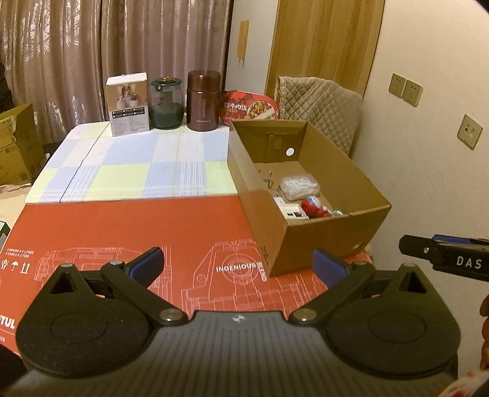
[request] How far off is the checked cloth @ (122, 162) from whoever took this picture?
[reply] 0.560 meters
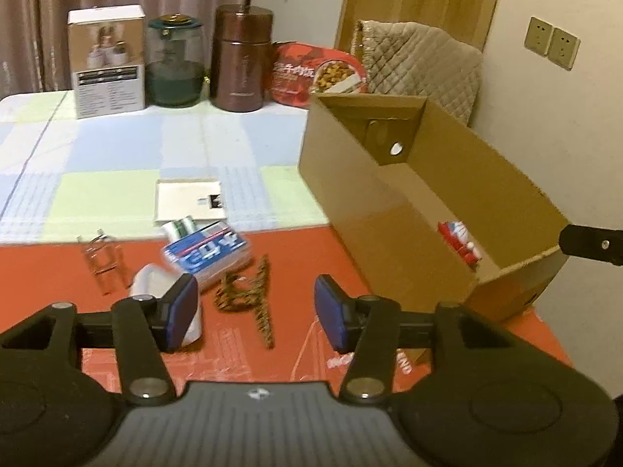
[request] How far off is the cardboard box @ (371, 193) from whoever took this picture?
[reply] 0.365 meters
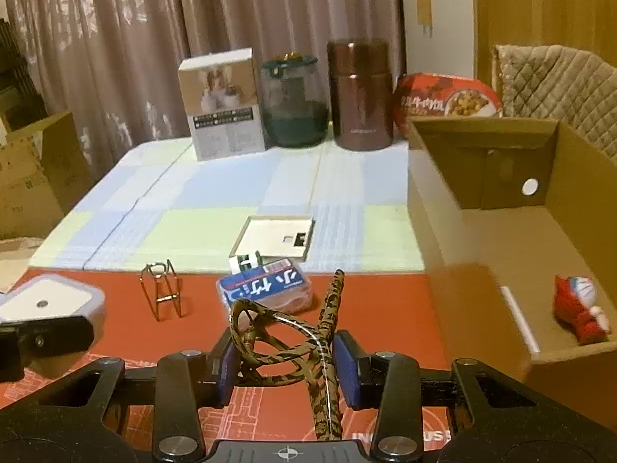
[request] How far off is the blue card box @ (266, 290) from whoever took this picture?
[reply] 0.346 meters
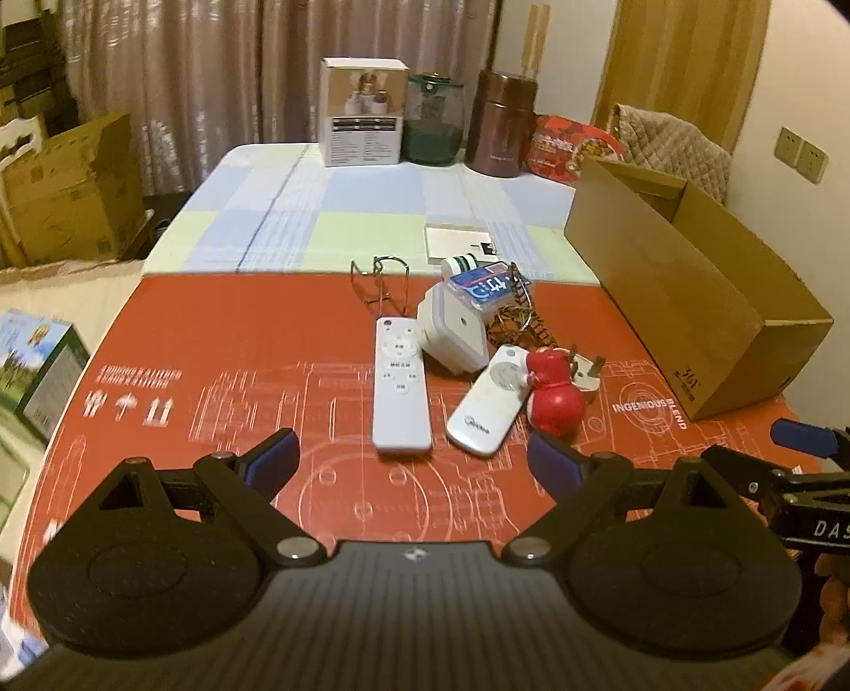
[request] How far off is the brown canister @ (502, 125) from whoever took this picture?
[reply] 0.609 meters
